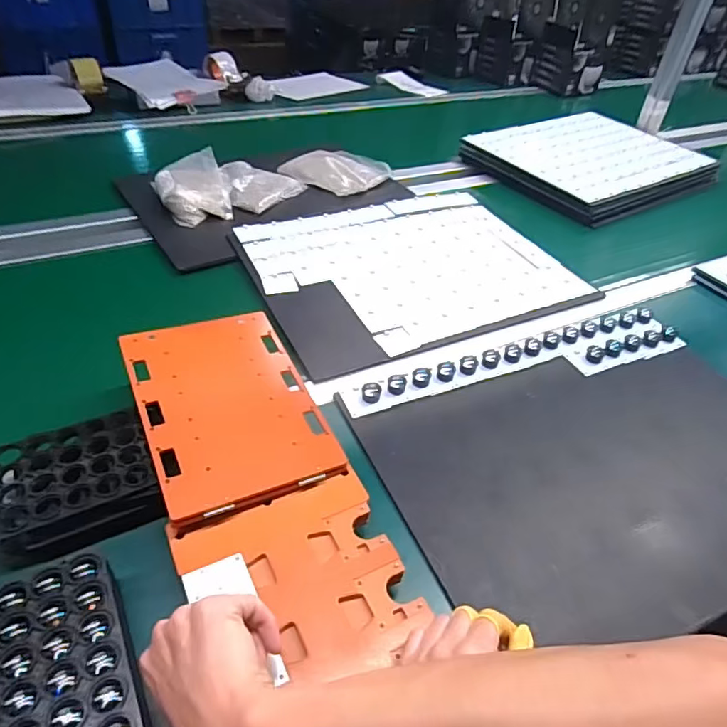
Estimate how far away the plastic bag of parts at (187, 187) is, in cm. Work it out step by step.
Endpoints: (195, 152), (227, 220)
Real span ~ 13.1 cm
Apparent span = sqrt((227 - 195)**2 + (220 - 152)**2) = 75 px
Focal length ~ 530 px
Distance = focal length * real span / apparent span = 530 * 13.1 / 75 = 92.6 cm
